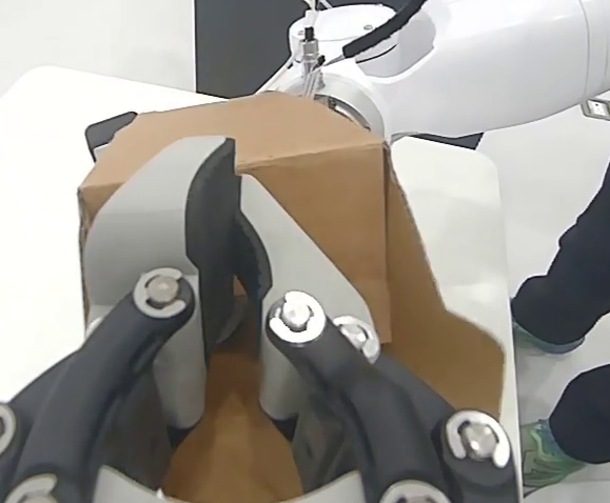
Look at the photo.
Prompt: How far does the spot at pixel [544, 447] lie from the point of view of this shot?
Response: Approximately 104.6 cm

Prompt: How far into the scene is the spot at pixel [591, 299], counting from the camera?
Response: Approximately 100.1 cm

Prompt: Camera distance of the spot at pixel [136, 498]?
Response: Approximately 7.0 cm

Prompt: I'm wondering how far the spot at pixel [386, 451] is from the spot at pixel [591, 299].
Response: Approximately 105.4 cm

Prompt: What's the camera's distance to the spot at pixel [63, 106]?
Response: Approximately 55.6 cm

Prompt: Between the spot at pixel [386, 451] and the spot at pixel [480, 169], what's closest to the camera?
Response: The spot at pixel [386, 451]

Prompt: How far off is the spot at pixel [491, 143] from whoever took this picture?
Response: Approximately 169.2 cm

